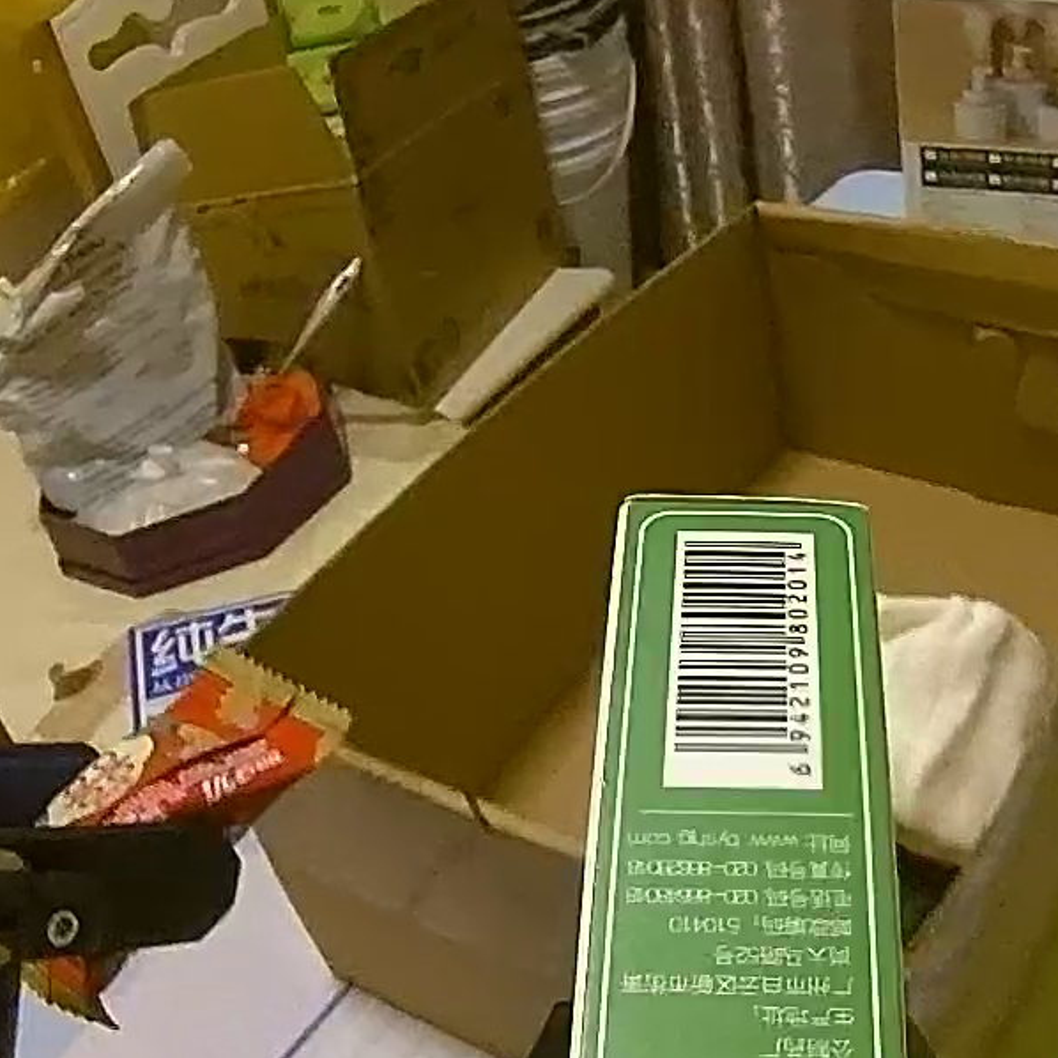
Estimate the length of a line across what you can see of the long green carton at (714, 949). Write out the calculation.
True span ≈ 2.7 cm
Edges: (581, 949), (901, 949)
Span in pixels = 901 − 581 = 320 px
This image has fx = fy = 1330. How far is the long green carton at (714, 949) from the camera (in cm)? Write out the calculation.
Distance from the camera = focal length × true span / span in pixels = 1330 × 2.7 / 320 = 11.2 cm
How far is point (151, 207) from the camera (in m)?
1.08
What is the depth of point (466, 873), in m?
0.32
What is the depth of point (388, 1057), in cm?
40.6
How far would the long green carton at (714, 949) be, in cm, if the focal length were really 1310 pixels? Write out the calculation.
Distance from the camera = focal length × true span / span in pixels = 1310 × 2.7 / 320 = 11.1 cm
